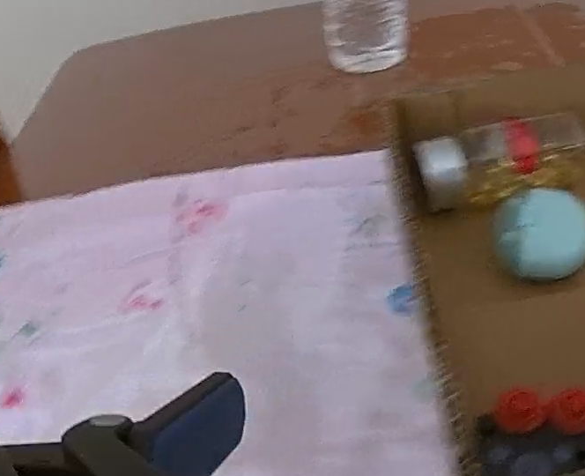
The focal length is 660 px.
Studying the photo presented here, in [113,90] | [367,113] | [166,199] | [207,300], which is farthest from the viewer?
[113,90]

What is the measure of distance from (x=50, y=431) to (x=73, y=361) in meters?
0.04

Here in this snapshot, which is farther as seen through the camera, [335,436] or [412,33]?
[412,33]

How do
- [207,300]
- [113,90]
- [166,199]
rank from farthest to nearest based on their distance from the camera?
[113,90], [166,199], [207,300]

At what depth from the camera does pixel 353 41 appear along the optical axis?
51.0 cm

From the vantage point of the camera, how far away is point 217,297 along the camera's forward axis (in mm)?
353

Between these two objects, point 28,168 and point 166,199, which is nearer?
point 166,199

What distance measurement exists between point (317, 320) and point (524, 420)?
133mm

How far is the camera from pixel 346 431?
10.89 inches

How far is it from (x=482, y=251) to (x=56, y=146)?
372mm

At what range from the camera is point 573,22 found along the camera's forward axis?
54.2cm

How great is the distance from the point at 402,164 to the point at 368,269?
0.06m

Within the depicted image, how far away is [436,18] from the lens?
0.58 meters

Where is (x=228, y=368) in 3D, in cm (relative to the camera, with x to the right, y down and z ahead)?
(-3.2, 6.3, 31.4)

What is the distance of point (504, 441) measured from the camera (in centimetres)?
21.8

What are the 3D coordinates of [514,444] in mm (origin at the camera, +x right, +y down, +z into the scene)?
(76, 74, 215)

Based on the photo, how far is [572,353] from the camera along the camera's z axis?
10.52 inches

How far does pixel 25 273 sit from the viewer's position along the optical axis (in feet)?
1.32

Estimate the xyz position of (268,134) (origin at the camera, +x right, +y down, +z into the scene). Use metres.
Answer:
(-0.019, -0.075, 0.477)

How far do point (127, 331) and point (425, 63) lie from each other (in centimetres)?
32.4

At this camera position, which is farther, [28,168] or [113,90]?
[113,90]

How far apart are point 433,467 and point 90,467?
0.648 feet

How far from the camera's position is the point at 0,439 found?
0.31 metres
